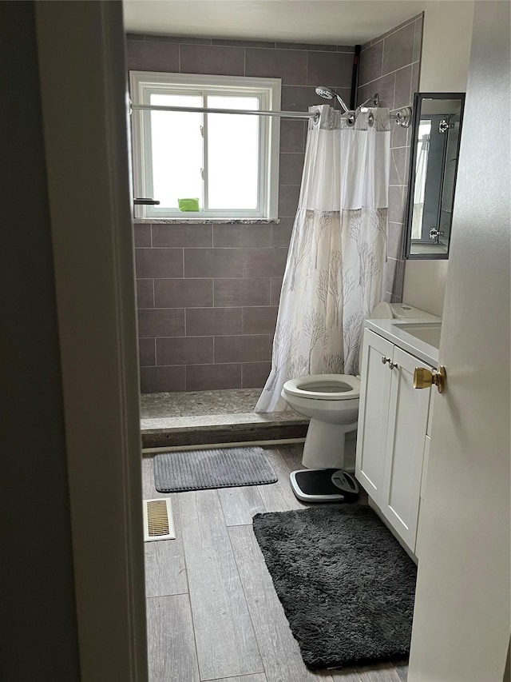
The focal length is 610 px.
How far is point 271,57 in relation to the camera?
3.93 m

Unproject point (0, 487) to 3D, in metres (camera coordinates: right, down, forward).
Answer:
(-0.33, 0.19, 0.77)

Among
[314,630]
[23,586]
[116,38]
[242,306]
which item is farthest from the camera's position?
[242,306]

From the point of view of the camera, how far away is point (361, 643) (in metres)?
2.07

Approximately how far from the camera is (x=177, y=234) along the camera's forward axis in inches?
161

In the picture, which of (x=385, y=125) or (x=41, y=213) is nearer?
(x=41, y=213)

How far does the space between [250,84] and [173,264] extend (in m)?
1.28

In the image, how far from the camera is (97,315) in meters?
0.72

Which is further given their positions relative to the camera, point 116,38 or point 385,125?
point 385,125

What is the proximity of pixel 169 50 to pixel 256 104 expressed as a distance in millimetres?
651

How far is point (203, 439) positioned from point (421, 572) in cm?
212

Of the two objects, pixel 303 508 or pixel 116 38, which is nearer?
pixel 116 38

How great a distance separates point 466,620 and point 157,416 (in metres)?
2.70

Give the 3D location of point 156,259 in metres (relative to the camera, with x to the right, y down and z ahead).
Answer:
(-0.67, -0.55, 4.10)

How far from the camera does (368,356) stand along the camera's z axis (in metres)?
2.84

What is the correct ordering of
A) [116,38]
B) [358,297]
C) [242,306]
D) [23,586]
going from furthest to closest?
[242,306] → [358,297] → [23,586] → [116,38]

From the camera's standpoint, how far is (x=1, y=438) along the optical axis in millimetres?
753

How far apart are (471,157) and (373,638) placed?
1.61m

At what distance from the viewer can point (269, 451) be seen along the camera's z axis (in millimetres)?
3633

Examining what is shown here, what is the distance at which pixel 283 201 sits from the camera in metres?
4.18

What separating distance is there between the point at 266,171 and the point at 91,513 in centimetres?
366

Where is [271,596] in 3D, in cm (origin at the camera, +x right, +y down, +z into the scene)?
(6, 98, 232)

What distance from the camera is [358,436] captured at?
296cm
